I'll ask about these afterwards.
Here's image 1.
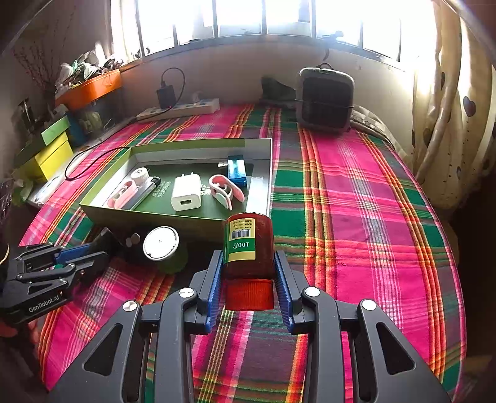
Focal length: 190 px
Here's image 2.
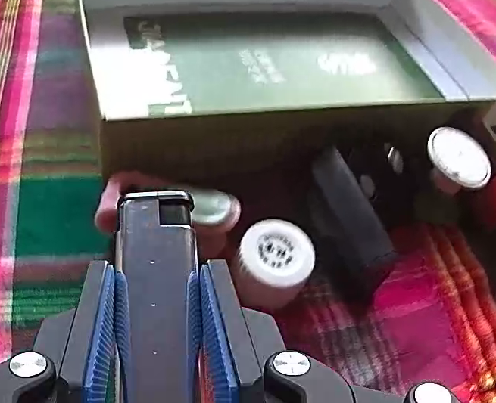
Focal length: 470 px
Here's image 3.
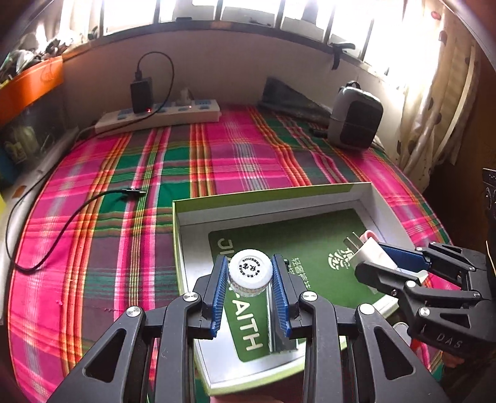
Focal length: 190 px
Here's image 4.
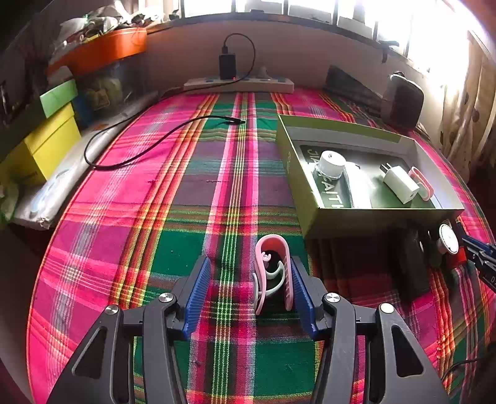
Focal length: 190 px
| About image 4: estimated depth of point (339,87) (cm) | 41.9 |
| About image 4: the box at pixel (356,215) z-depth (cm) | 11.4 |
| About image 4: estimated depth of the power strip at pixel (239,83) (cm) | 36.3 |
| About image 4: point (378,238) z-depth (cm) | 13.9 |
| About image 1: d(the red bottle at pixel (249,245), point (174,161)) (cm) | 24.1 |
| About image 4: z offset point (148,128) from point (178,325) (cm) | 19.4 |
